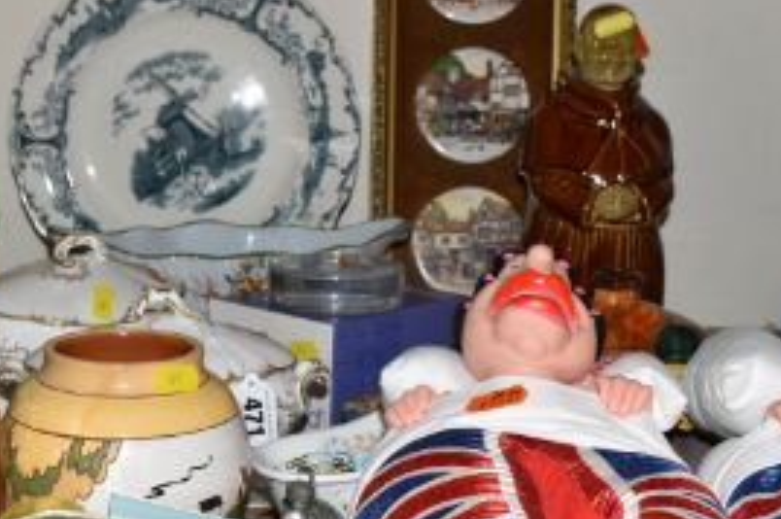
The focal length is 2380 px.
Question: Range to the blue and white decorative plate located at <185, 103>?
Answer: 1.53 meters

